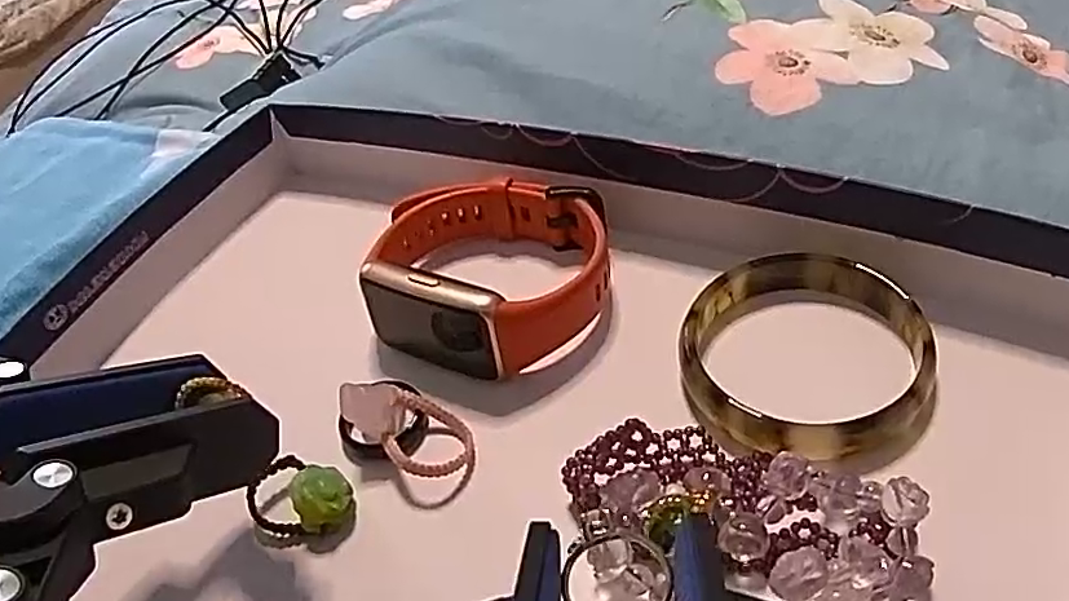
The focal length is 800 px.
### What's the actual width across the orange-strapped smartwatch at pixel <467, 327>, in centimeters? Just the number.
6.3

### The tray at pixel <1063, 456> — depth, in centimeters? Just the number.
16.2

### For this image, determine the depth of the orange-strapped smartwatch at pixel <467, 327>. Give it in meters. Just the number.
0.187

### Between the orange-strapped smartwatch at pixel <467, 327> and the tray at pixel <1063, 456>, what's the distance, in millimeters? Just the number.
144

